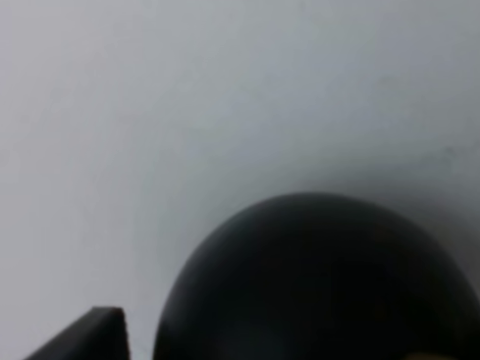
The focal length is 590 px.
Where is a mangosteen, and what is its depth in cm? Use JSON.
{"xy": [322, 286], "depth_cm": 9.2}
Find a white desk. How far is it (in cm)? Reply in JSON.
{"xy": [293, 61], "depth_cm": 13.1}
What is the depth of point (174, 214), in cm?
14.2
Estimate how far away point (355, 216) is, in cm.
10.3
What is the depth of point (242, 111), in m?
0.135
